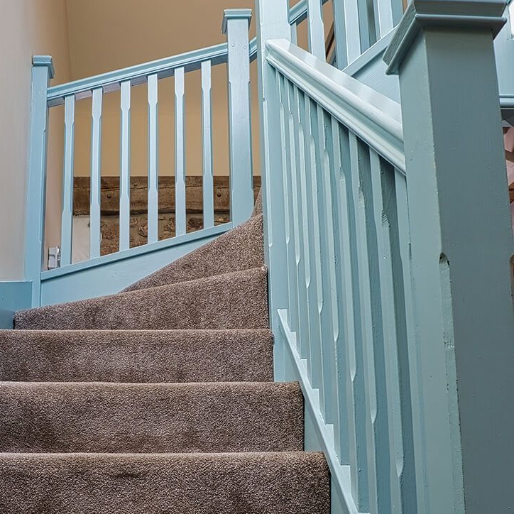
the landing railing located at (126, 87) further from lens than the baluster located at (397, 405)
(yes/no)
yes

Please report the distance between the lens and the spot at pixel (174, 505). Use a full sentence.
The depth of the spot at pixel (174, 505) is 1.94 metres.

At what distance from the camera does the spot at pixel (473, 135) appear? Use a full sentence.
The scene depth at the spot at pixel (473, 135) is 1.34 metres.

